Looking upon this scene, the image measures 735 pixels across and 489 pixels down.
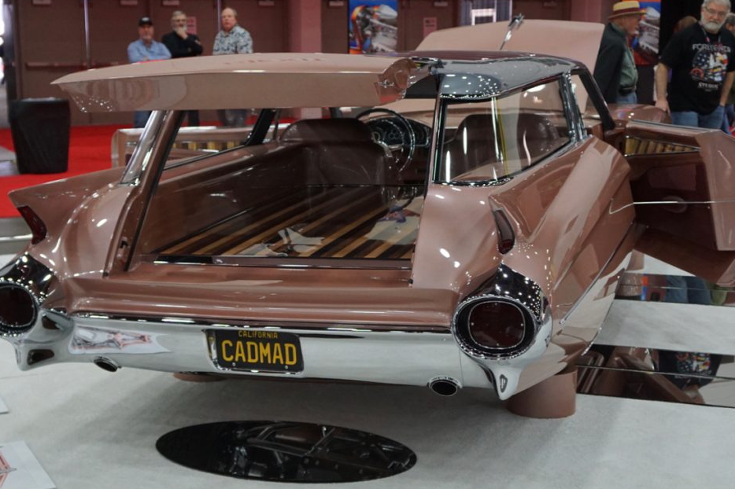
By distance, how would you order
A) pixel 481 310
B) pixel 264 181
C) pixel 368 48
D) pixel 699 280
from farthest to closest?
pixel 368 48 → pixel 699 280 → pixel 264 181 → pixel 481 310

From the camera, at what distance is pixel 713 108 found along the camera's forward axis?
23.5 feet

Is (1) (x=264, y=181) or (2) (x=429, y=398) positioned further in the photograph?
(1) (x=264, y=181)

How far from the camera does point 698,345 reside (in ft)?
14.5

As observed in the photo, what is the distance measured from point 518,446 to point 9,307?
177 cm

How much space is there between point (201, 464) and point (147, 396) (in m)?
0.77

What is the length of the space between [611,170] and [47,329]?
220 cm

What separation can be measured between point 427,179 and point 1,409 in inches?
74.5

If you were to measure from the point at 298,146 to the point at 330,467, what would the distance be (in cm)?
213

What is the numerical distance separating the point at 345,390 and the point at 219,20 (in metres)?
16.3

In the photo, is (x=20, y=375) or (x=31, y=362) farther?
(x=20, y=375)

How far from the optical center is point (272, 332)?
9.59ft

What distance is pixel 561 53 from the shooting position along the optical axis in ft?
18.1

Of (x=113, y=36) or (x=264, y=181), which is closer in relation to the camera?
(x=264, y=181)

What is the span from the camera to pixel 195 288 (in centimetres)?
303

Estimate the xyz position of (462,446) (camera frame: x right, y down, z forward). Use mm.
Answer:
(327, 696, 3300)

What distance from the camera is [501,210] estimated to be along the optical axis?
293cm

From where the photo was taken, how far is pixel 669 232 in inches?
170

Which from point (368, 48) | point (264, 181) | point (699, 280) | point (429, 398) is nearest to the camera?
point (429, 398)

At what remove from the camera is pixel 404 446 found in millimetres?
3297

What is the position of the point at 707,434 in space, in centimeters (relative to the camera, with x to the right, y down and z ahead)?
(120, 67, 337)

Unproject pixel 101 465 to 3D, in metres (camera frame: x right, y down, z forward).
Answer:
(-0.88, 0.73, 3.18)

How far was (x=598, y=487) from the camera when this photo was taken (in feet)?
9.67
